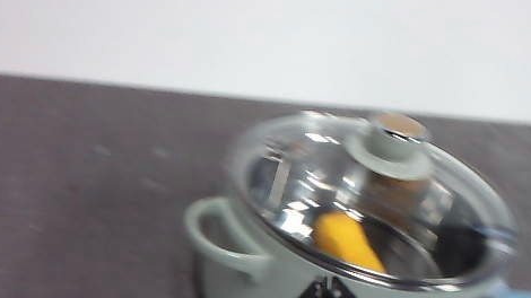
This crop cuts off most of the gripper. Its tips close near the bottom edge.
To grasp the corn at (347, 238), the jaws have to slide right.
